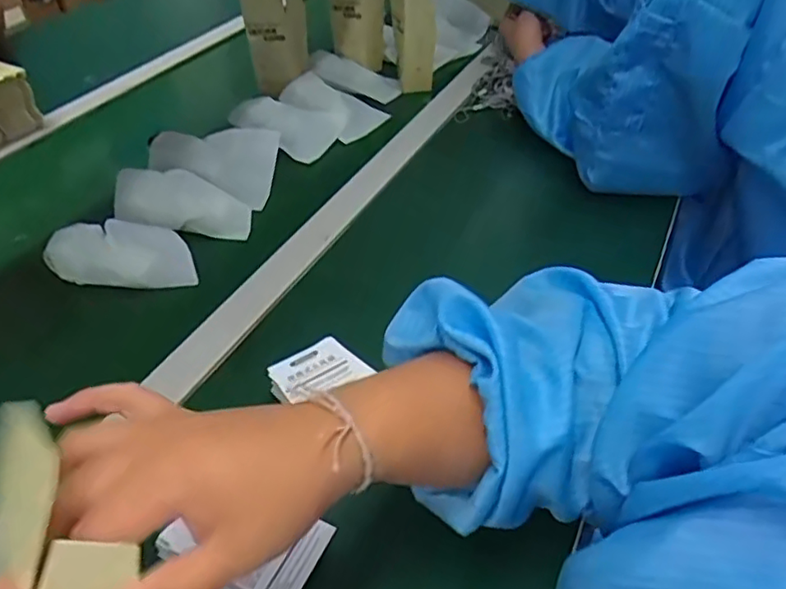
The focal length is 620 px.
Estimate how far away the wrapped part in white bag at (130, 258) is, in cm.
59.0
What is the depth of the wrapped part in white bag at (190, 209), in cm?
64.5
